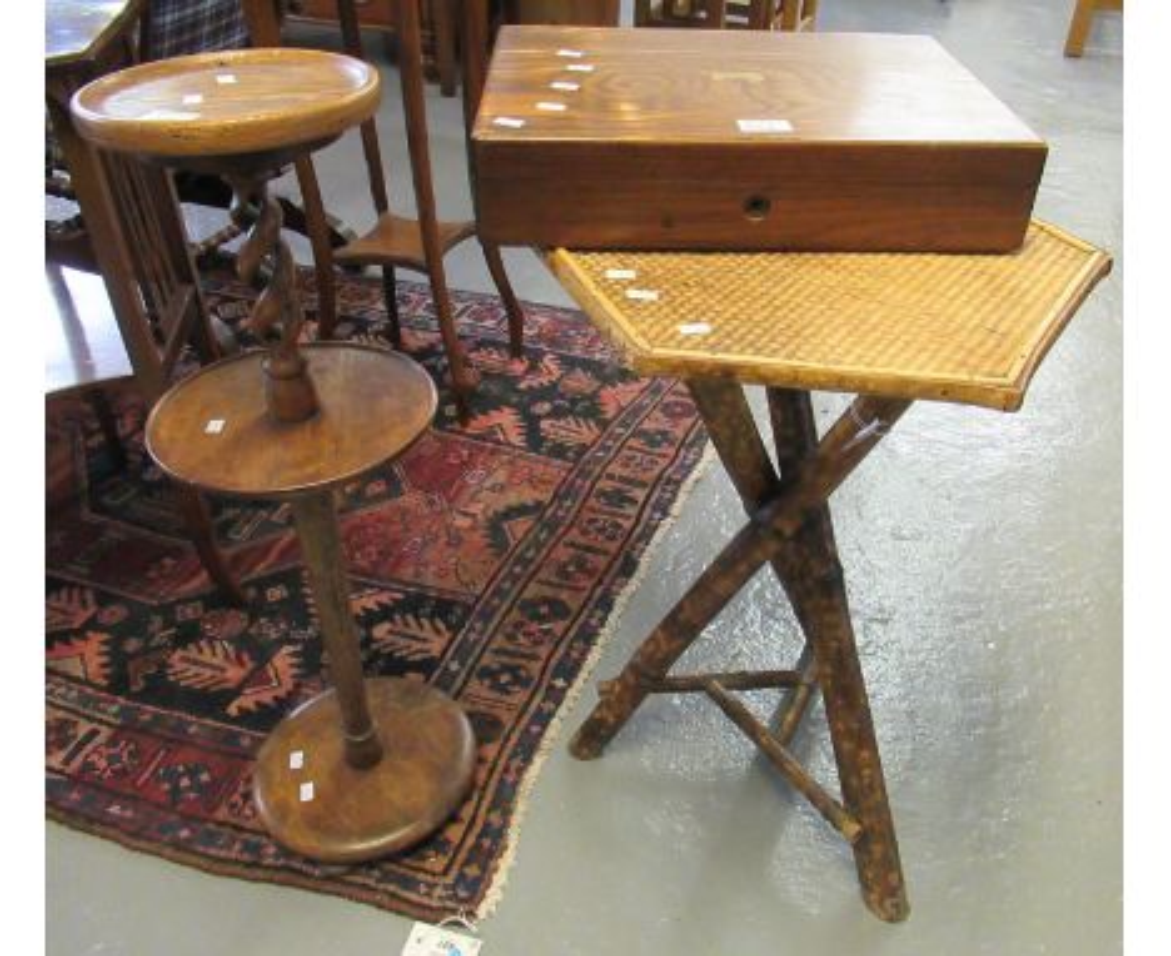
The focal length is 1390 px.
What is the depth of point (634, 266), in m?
1.20
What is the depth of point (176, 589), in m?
1.83
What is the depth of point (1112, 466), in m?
2.12
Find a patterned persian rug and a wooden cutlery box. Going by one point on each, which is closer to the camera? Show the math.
Patterned persian rug: pixel (421, 579), depth ≈ 184.1 cm
Wooden cutlery box: pixel (744, 146), depth ≈ 116.5 cm
Compare the depths: 116.5 < 184.1
Answer: wooden cutlery box
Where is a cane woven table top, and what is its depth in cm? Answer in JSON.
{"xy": [844, 316], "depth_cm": 112.3}
